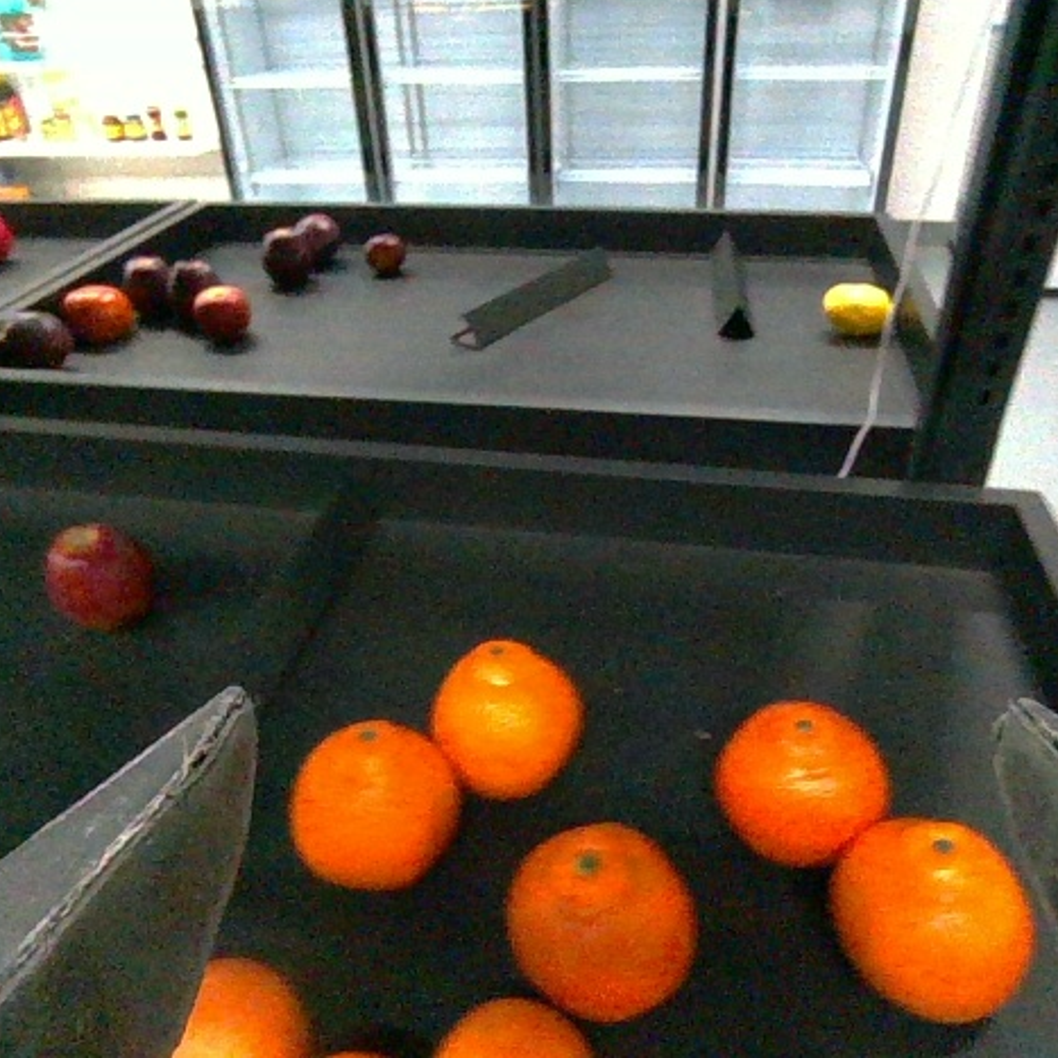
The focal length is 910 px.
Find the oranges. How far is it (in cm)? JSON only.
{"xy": [601, 918], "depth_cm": 41.7}
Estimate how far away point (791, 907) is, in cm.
50.5
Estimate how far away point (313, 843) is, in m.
0.48
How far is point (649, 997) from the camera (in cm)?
41.9
